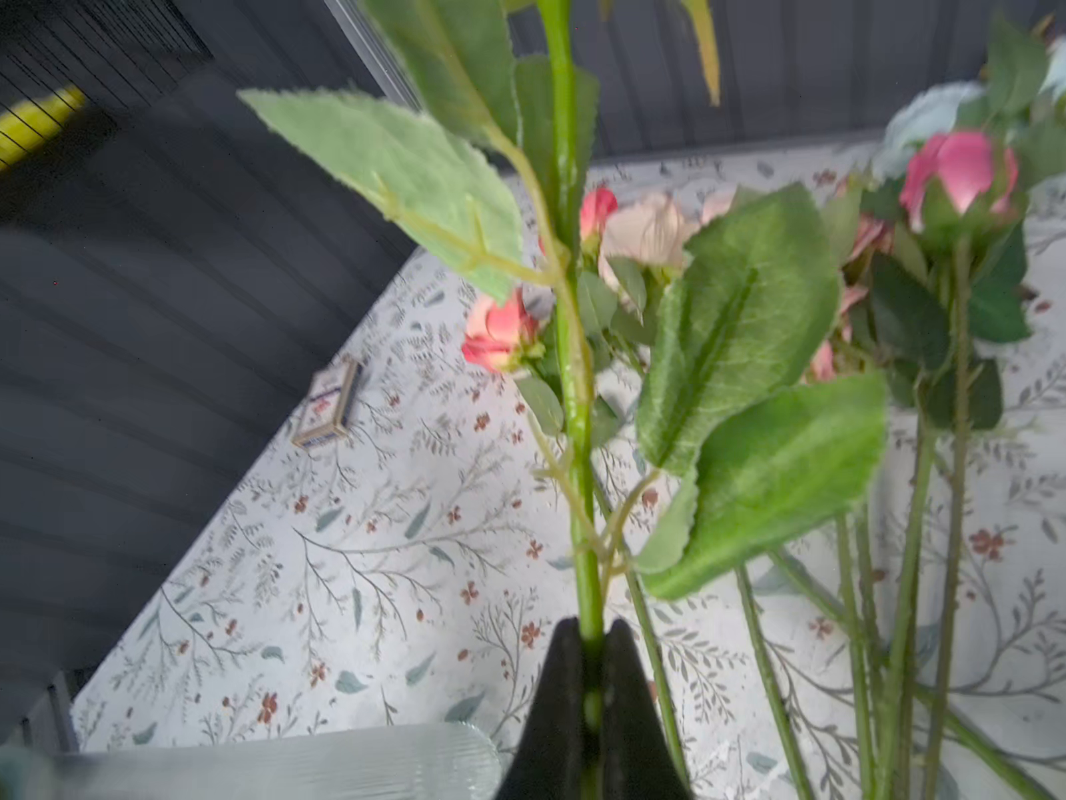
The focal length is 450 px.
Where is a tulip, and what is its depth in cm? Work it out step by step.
Position in the image: (500, 337)
Endpoints: (467, 322), (536, 335)
Size in pixels = √((536 - 467)² + (335 - 322)²) = 70 px
Real size ≈ 6.3 cm
Depth = focal length · real size / size in pixels = 450 · 6.3 / 70 = 40.5 cm
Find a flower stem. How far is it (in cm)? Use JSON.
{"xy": [962, 245], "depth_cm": 22.4}
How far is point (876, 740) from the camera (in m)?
0.19
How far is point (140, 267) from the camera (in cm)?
45.3
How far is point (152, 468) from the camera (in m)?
0.49
